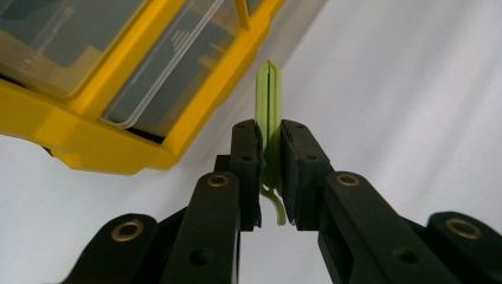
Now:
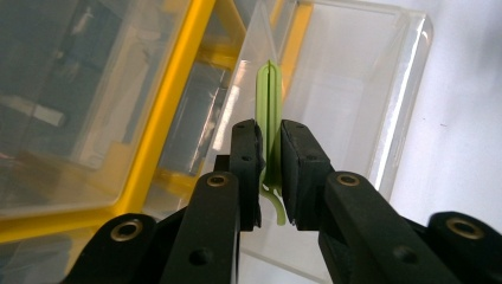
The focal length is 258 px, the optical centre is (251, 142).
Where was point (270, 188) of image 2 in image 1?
on the gripper
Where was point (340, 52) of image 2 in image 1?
out of view
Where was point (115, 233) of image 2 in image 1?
on the gripper
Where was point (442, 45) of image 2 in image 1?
out of view
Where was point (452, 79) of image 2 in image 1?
out of view
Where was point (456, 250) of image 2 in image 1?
on the gripper
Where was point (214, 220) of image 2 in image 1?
on the gripper
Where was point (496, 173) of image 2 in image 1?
out of view
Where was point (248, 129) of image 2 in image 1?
on the gripper
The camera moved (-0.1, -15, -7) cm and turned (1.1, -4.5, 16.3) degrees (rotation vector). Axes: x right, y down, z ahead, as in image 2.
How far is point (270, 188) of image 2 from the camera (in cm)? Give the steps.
Same point in image 1: it moves with the camera, so can't triangulate
Depth by eye ~ 9.7 cm
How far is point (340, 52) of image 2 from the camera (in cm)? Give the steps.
Same point in image 1: out of view, so can't triangulate
Depth by eye ~ 31.4 cm
